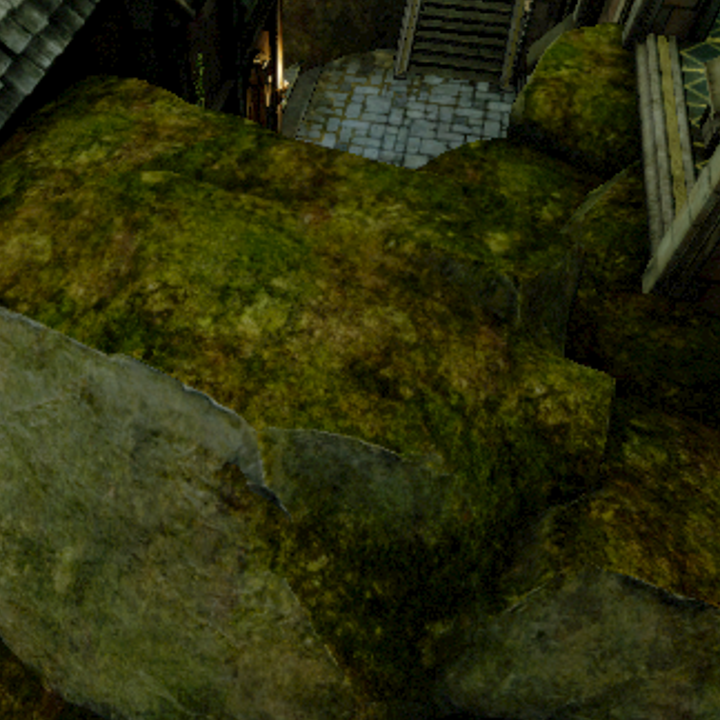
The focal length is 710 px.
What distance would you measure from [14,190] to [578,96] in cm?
877

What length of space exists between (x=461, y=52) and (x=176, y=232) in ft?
80.4

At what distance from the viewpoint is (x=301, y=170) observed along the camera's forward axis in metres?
6.19

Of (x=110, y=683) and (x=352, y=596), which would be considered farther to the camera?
(x=110, y=683)

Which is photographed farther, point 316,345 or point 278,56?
point 278,56

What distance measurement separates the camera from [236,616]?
4.80 m

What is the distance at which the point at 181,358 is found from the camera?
4.66m

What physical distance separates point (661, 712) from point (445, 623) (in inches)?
52.5

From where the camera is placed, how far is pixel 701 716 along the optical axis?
461 centimetres

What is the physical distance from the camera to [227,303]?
5013mm

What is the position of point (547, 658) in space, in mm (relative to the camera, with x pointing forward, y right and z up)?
(4612, 1101, -1829)

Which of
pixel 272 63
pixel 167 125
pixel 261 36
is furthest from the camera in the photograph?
pixel 272 63

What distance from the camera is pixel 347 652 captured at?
15.2 ft

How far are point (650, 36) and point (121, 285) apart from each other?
35.5 ft

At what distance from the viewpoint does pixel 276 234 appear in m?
5.49

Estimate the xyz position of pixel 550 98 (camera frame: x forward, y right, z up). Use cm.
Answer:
(1178, 290, 417)

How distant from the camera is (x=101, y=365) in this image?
15.6 ft

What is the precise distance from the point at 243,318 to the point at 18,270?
1812 mm

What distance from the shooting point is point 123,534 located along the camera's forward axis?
5.08 metres

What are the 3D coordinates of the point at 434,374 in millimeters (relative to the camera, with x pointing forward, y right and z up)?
(5029, 466, -94)

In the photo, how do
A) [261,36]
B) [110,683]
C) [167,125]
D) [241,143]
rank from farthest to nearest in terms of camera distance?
[261,36]
[167,125]
[241,143]
[110,683]

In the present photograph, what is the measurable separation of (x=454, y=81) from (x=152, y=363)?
81.3 feet

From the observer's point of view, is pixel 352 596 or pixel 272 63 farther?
pixel 272 63
